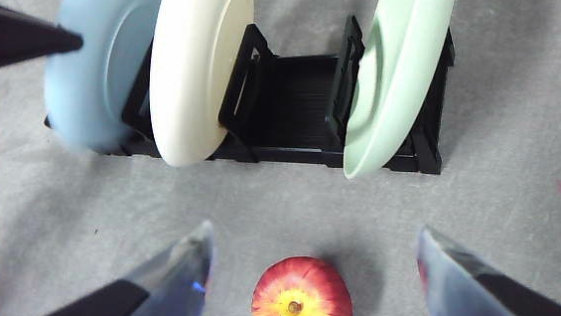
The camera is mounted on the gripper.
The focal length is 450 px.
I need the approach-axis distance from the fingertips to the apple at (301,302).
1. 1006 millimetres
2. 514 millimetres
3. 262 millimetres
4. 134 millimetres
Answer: 4. 134 millimetres
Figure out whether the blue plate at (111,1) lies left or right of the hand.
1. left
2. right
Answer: 1. left
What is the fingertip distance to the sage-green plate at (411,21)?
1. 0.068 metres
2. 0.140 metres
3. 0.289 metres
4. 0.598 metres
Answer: 2. 0.140 metres
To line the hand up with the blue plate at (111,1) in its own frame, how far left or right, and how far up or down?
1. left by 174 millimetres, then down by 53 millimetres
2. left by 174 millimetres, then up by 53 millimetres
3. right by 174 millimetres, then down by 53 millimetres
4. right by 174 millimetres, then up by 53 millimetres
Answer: 2. left by 174 millimetres, then up by 53 millimetres
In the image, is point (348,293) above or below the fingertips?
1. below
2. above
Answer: 1. below
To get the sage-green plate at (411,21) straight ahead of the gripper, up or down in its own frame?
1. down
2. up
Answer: 2. up
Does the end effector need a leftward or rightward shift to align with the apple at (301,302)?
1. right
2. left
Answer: 2. left
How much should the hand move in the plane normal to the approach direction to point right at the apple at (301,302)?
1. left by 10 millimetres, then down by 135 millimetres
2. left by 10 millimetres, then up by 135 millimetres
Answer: 1. left by 10 millimetres, then down by 135 millimetres
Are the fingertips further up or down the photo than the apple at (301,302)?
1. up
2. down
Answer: 1. up
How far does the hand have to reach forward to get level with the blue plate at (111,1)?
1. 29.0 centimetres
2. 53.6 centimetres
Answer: 1. 29.0 centimetres
